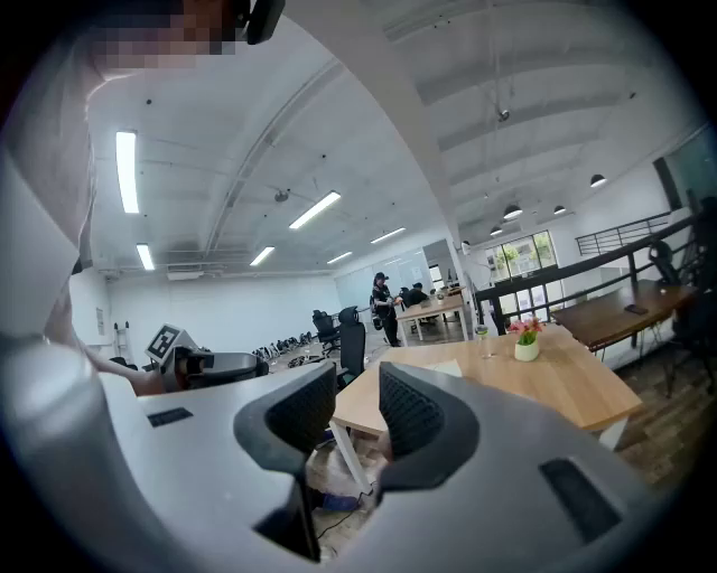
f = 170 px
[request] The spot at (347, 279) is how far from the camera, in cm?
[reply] Maybe 671.9cm.
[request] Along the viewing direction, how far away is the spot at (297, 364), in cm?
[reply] About 348.7cm.
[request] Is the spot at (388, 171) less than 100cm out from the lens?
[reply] no
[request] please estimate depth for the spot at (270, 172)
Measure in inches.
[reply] Its depth is about 95.1in.
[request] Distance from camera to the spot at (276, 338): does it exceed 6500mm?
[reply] no
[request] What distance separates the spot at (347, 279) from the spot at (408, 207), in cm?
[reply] It's about 348.3cm.
